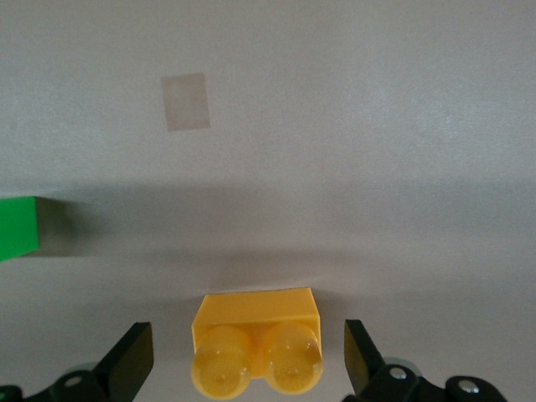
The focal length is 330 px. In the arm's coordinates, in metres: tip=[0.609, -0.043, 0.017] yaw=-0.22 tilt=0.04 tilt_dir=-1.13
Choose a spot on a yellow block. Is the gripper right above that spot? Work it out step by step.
Yellow block: pixel (256, 342)
Spot straight below the gripper: (250, 327)
Error right in the image ~ 0.003 m
Error up in the image ~ -0.003 m
Image right, in the arm's axes = (cos(yaw), sin(yaw)) = (cos(-0.22), sin(-0.22)) = (0.976, -0.218)
Image up, in the arm's axes = (-sin(yaw), cos(yaw)) = (0.218, 0.976)
Move = error right * image right + error up * image up = 0.003 * (0.976, -0.218) + (-0.003) * (0.218, 0.976) = (0.002, -0.004) m
Target = tip + move = (0.609, -0.043) + (0.002, -0.004) = (0.611, -0.047) m
Distance to move = sqrt(0.002**2 + (-0.004)**2) = 0.004 m
Lined up (within 0.02 m)? 0.004 < 0.02, so yes
